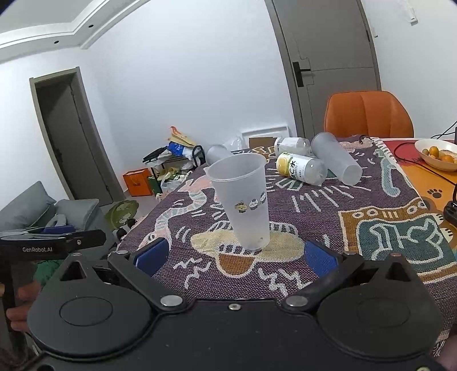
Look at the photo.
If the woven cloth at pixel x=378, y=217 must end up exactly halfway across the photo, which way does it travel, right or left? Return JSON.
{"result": "left"}

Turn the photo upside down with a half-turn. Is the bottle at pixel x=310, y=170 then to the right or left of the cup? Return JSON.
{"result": "left"}

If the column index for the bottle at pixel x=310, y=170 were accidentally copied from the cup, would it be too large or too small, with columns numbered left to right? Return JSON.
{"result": "too small"}

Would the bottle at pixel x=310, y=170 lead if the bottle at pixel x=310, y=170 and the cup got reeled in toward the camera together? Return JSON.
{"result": "no"}

